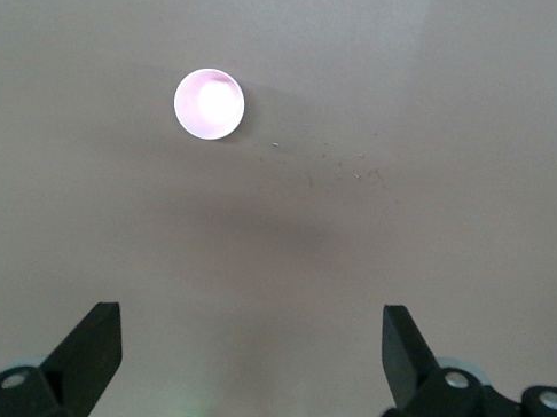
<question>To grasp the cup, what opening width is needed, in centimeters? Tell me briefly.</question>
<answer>Around 8.4 centimeters, I'd say.</answer>
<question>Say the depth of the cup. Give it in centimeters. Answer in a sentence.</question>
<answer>The camera is 55.6 centimeters from the cup.</answer>
